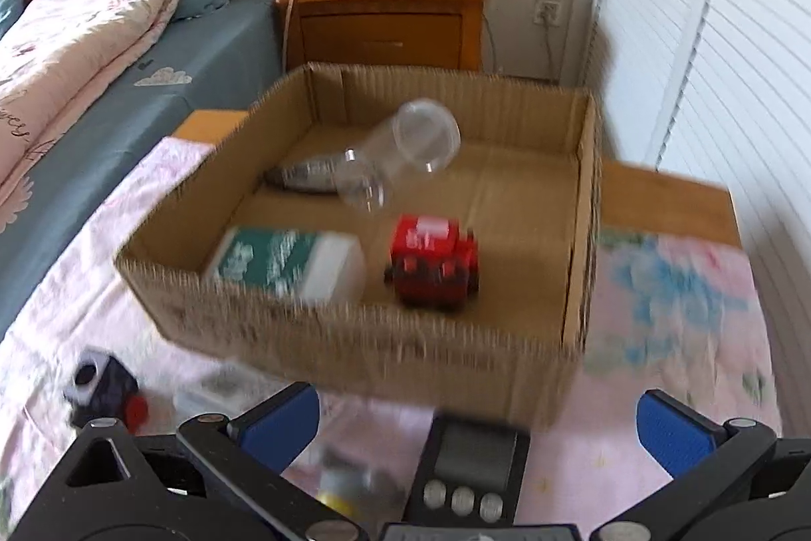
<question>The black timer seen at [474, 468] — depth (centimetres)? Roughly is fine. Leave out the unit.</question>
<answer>23</answer>
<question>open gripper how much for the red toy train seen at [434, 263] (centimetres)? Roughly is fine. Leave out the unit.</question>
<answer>5</answer>
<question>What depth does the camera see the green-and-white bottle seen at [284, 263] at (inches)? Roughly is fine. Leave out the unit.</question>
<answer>10</answer>
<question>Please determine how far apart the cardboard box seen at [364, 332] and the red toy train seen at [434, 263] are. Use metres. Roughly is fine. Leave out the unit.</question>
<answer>0.07</answer>
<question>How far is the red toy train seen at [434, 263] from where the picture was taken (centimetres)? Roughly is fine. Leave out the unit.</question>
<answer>27</answer>
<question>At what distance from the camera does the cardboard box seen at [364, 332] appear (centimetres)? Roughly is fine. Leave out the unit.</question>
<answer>21</answer>
